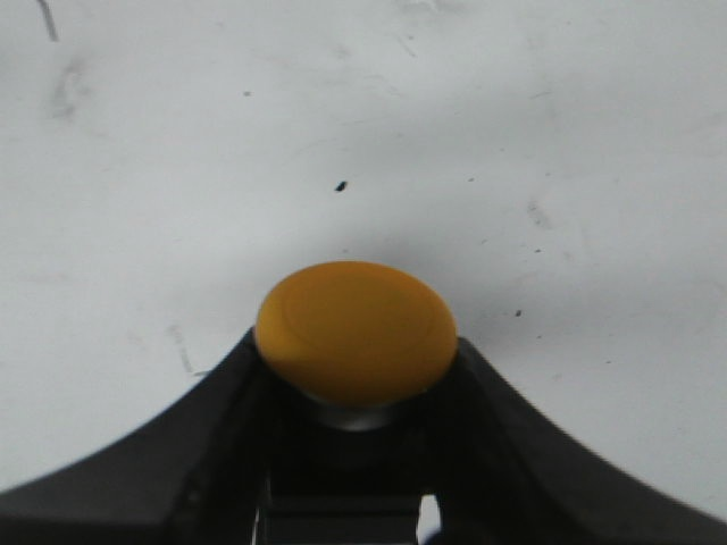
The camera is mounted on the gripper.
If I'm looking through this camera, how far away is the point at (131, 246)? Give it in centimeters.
26.9 cm.
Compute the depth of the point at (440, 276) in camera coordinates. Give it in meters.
0.259 m.
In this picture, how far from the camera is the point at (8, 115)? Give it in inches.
10.5 in.
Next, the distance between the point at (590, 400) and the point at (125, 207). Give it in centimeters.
23.6 cm.
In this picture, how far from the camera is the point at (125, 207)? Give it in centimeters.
26.7 cm.
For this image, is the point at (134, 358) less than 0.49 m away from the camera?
Yes.
